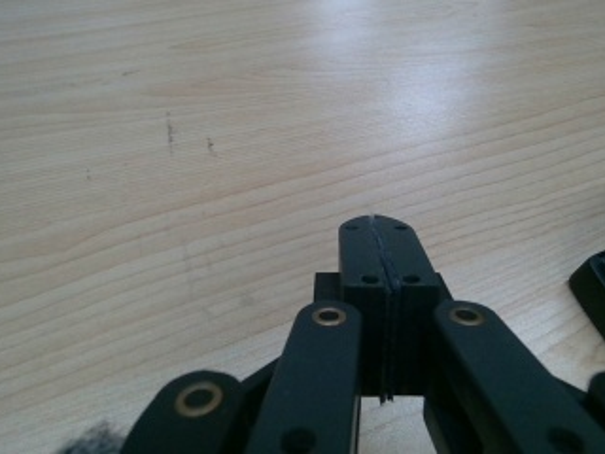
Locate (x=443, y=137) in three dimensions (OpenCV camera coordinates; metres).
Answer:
(0.081, -0.052, 0.232)

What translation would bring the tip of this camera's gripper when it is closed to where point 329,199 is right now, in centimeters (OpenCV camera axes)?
(-0.3, -2.1, 9.1)

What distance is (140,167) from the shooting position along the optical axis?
0.224 meters

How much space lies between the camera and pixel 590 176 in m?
0.207

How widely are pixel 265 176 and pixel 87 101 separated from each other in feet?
0.441

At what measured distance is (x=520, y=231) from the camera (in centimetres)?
18.7

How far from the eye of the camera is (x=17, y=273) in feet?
0.604

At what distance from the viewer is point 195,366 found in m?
0.154

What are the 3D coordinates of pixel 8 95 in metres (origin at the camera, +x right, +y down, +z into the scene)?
(-0.185, -0.083, 0.270)

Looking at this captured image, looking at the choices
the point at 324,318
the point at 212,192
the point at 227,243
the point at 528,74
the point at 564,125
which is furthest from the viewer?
the point at 528,74

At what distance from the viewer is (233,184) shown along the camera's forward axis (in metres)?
0.213

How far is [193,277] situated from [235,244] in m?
0.023

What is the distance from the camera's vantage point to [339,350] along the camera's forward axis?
64 millimetres

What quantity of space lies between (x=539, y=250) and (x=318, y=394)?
16.4 centimetres

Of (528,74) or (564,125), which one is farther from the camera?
(528,74)

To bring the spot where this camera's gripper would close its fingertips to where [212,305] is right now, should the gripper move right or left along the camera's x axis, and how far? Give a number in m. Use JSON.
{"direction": "left", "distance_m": 0.053}

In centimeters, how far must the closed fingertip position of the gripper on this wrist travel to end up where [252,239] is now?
8.8

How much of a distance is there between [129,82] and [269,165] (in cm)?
12.6

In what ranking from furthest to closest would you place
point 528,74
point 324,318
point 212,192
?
point 528,74 → point 212,192 → point 324,318

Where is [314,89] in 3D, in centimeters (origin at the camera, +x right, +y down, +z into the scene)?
(0.8, -8.9, 26.5)

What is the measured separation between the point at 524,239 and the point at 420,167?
6.4 cm

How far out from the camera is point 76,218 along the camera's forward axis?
7.97 inches

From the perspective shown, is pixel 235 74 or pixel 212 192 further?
pixel 235 74

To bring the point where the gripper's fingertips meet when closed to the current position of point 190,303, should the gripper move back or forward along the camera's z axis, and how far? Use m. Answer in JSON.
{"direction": "forward", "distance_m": 0.058}

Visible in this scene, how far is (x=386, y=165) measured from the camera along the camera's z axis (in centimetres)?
21.8

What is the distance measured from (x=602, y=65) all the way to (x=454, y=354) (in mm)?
315

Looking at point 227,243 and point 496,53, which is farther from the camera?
point 496,53
